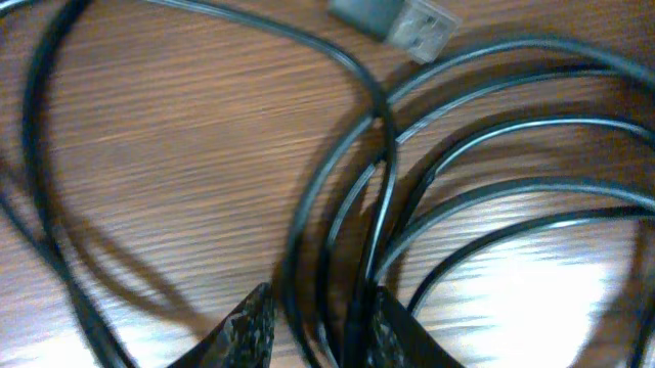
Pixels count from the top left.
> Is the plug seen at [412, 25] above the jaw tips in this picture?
Yes
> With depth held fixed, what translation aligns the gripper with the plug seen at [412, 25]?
2.4 cm to the right / 7.2 cm up
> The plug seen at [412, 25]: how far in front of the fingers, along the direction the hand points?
Around 2.8 cm
